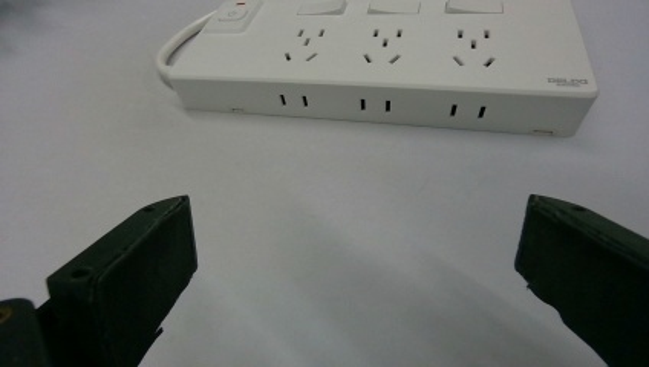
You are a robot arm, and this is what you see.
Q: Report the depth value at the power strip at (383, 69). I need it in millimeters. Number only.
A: 165
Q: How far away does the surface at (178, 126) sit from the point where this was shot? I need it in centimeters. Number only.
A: 20.0
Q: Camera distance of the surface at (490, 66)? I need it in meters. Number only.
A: 0.156
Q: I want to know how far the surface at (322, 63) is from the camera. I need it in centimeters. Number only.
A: 17.5
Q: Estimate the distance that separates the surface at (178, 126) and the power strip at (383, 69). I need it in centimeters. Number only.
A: 12.4
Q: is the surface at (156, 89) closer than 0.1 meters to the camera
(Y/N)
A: N.
